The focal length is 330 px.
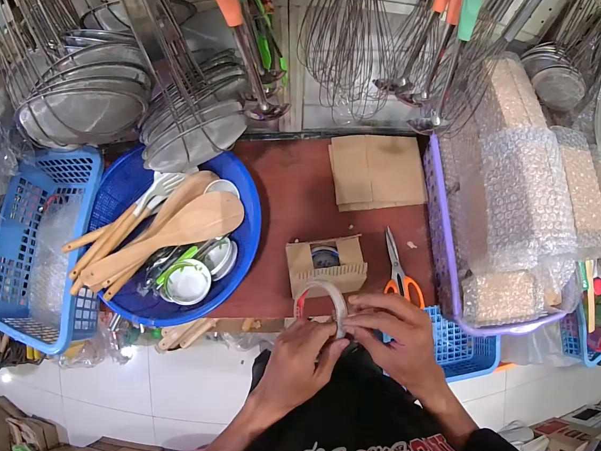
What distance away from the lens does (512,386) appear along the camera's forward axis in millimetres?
1230

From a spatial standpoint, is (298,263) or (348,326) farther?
(298,263)

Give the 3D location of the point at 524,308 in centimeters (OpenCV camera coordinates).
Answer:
(39.3, 14.8, 46.6)

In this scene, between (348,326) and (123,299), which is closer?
(348,326)

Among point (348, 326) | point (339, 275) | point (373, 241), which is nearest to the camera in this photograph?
point (348, 326)

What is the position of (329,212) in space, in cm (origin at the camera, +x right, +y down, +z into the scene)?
(6.0, -2.7, 69.0)

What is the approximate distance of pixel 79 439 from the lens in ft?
3.713

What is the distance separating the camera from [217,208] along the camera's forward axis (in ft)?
1.922

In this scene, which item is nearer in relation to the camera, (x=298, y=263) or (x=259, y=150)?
(x=298, y=263)

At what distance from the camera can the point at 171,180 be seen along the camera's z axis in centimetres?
56.2

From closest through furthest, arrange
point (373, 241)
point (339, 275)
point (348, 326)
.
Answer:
1. point (348, 326)
2. point (339, 275)
3. point (373, 241)

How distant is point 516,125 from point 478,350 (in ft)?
2.860

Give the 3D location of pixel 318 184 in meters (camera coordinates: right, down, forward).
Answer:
(0.039, -0.088, 0.703)

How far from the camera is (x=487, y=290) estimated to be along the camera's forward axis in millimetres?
471

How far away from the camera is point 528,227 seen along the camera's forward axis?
0.331 meters

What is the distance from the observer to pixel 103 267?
1.557 feet

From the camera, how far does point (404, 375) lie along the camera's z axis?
0.325 metres

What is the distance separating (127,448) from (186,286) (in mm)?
1235

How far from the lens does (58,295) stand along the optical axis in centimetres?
57.8

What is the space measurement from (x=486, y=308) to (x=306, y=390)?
0.327m

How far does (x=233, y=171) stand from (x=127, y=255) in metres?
0.241

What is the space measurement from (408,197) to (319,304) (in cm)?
34.6

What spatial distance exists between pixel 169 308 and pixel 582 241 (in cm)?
69.4
